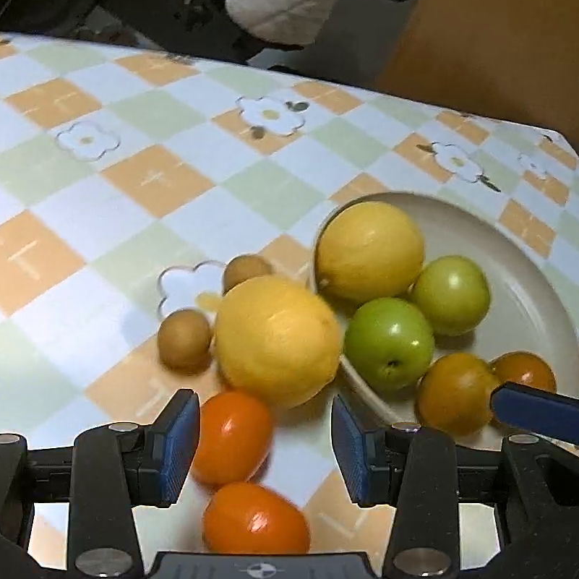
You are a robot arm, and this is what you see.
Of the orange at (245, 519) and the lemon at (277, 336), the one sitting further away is the lemon.
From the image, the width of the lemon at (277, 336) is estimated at 6 centimeters.
